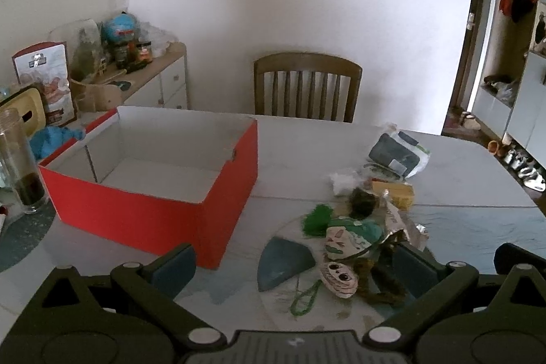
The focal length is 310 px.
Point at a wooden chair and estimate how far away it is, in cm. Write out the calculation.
Pixel: (306, 88)
Opposite edges: (253, 80), (358, 90)
Size in the image = sqrt((358 - 253)^2 + (90 - 80)^2) = 105 px
Actual size: about 43.3 cm
Depth = focal length * actual size / size in the image = 310 * 43.3 / 105 = 127.8 cm
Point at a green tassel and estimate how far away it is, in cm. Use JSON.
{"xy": [317, 220], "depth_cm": 42.8}
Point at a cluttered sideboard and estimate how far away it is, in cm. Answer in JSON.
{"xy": [135, 71], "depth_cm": 93.6}
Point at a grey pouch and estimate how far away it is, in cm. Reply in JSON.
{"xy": [397, 155], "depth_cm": 54.0}
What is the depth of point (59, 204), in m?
0.35
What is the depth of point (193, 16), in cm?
114.2
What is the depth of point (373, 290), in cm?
33.6
